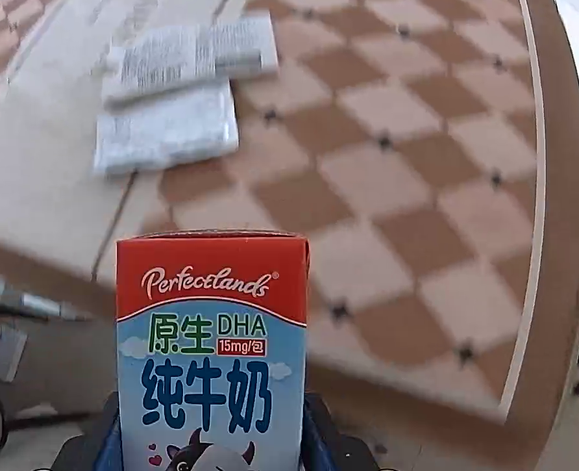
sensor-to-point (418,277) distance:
228mm
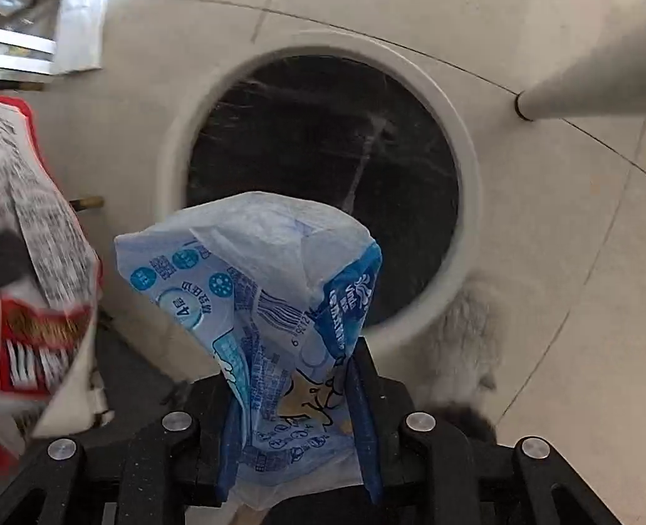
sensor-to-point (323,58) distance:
281mm
